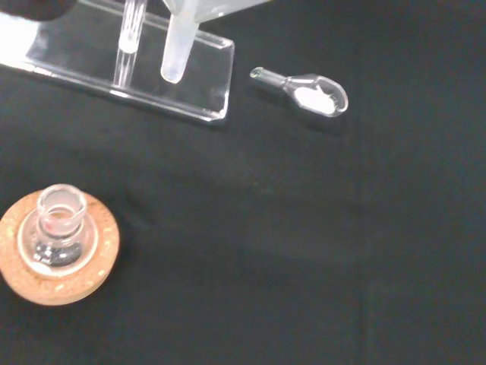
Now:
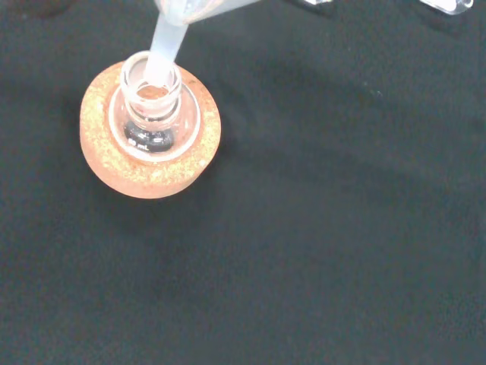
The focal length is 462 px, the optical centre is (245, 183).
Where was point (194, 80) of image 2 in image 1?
[94, 202]
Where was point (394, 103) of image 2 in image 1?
[281, 197]
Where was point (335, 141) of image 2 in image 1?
[229, 235]
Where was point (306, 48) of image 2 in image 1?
[202, 158]
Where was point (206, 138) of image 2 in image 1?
[105, 250]
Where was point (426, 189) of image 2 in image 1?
[311, 270]
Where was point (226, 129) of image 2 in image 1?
[130, 236]
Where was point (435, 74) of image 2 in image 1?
[317, 170]
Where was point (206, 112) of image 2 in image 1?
[105, 229]
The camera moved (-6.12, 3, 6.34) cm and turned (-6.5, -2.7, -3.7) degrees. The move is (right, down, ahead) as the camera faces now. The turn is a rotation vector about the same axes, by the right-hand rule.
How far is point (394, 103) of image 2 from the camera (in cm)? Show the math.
Same point in image 1: (281, 197)
Lens distortion: small
Corrected for the turn = (281, 197) rotated by (6.5, 2.7, 3.7) degrees = (304, 147)
Parallax in x = 304 - 394 = -90 px
Pixels from centre = 304 - 245 = 59 px
Depth = (focal length * move right - pixels from centre * move ahead) / parallax = (462 * (-6.12) - 59 * 6.34) / (-90) = (-2827.44 - 374.06) / (-90) = -3201.5 / (-90) = 35.6 cm
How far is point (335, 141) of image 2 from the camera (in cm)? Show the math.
Same point in image 1: (229, 235)
Lens distortion: small
Corrected for the turn = (229, 235) rotated by (6.5, 2.7, 3.7) degrees = (249, 182)
Parallax in x = 249 - 335 = -86 px
Pixels from centre = 249 - 245 = 4 px
Depth = (focal length * move right - pixels from centre * move ahead) / parallax = (462 * (-6.12) - 4 * 6.34) / (-86) = (-2827.44 - 25.36) / (-86) = -2852.8 / (-86) = 33.2 cm
